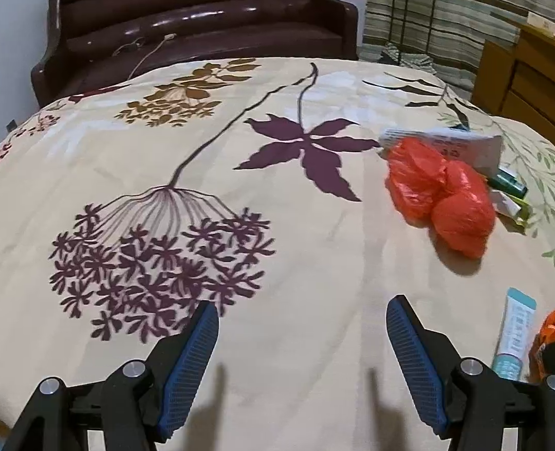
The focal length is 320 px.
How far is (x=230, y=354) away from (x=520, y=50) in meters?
1.791

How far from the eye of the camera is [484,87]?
1450 millimetres

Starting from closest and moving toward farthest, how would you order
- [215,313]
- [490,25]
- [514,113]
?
[215,313]
[514,113]
[490,25]

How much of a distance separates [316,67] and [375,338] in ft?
1.462

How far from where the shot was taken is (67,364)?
13.6 cm

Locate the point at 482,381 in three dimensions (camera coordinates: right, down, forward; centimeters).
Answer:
(5.1, 4.0, 6.0)

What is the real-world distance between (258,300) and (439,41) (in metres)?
2.290

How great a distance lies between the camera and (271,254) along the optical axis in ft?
0.615

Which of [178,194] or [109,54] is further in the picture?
[109,54]

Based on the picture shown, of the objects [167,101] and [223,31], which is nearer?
[167,101]

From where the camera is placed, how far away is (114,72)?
1.325 metres

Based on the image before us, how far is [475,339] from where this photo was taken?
14.0cm

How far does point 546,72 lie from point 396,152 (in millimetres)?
1498

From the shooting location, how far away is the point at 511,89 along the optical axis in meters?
1.234

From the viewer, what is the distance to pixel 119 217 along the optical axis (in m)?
0.212

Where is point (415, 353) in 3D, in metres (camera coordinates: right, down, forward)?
(0.038, 0.036, 0.078)

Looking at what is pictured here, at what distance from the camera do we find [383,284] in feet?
0.557
